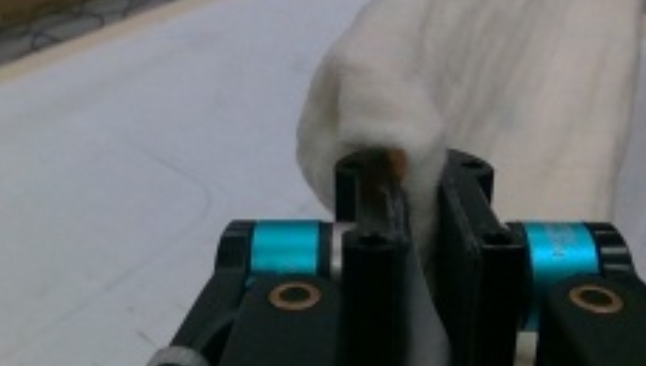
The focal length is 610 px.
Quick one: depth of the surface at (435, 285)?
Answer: The camera is 9.9 centimeters from the surface at (435, 285).
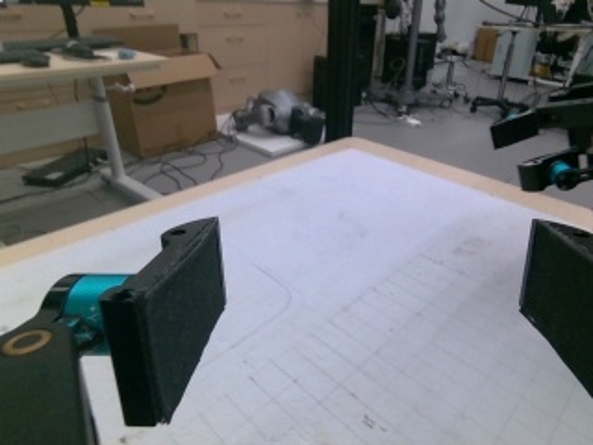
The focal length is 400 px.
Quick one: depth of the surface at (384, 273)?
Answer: The camera is 37.7 centimeters from the surface at (384, 273).
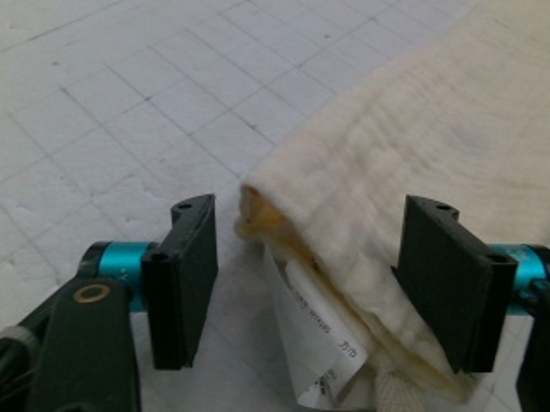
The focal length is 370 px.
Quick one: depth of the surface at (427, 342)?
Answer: The camera is 8.0 centimeters from the surface at (427, 342).
